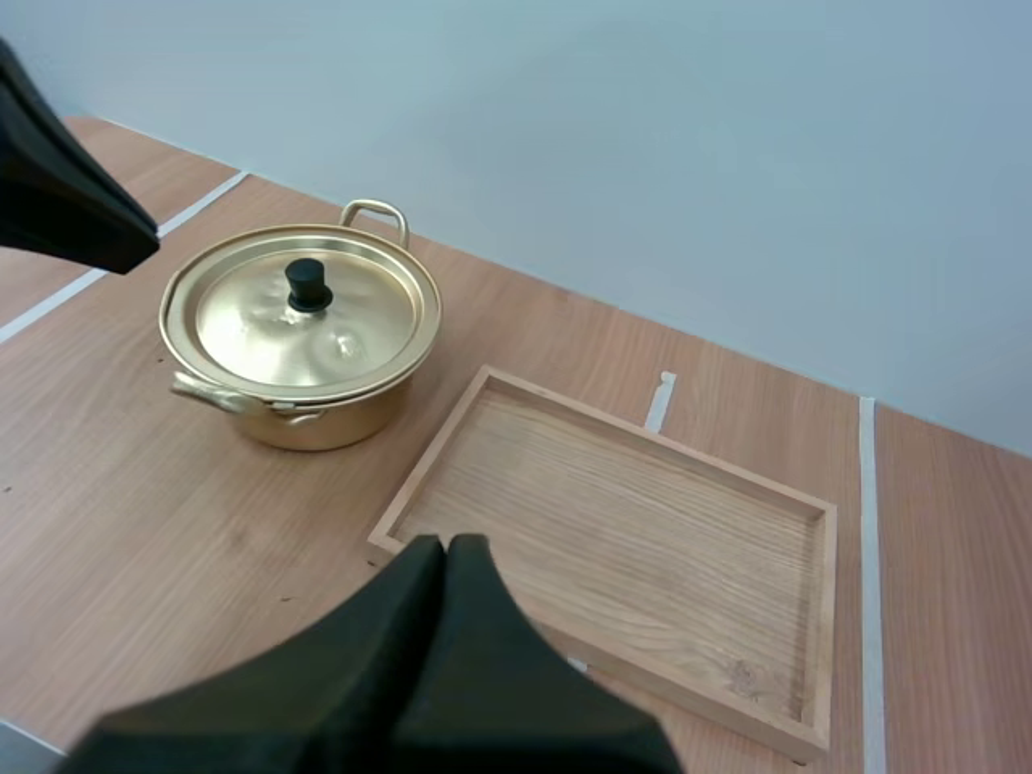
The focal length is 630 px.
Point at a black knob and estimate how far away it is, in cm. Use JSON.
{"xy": [307, 273], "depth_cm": 37.3}
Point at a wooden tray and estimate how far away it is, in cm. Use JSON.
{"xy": [674, 568], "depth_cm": 38.0}
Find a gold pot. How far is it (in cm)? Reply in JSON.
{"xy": [299, 329], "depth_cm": 37.6}
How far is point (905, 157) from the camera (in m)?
0.394
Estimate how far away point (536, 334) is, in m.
0.517
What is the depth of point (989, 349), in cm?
45.6
